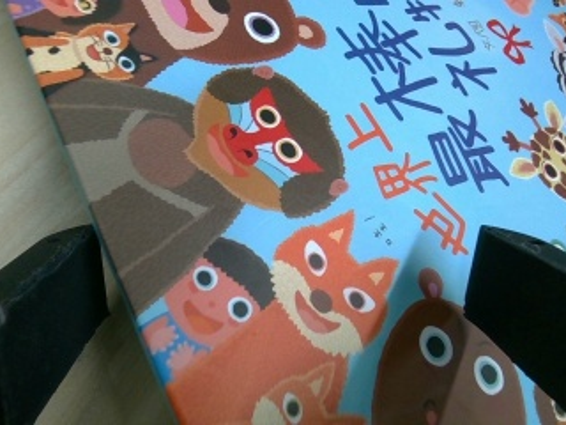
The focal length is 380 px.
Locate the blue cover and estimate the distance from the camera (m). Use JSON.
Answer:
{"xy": [336, 202], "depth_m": 0.096}

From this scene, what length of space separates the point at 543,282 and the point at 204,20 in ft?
0.324

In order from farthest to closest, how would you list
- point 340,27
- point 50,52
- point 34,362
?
point 340,27 > point 50,52 > point 34,362

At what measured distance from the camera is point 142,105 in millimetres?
85

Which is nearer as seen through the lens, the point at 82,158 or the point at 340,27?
the point at 82,158

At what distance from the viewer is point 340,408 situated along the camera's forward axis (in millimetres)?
79

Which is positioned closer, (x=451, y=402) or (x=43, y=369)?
(x=43, y=369)

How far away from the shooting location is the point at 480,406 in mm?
93

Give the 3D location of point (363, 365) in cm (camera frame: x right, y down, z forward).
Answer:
(1.7, 3.3, 8.4)

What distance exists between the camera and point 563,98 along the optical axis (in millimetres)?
177

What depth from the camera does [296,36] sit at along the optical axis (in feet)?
0.369

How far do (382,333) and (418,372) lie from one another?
0.47 inches

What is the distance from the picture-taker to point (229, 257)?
80mm

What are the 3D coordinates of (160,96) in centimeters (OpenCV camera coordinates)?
(-2.9, -2.7, 8.7)

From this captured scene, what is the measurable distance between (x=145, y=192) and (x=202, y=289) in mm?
23

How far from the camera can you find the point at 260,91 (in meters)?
0.099

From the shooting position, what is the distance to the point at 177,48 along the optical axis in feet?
0.309
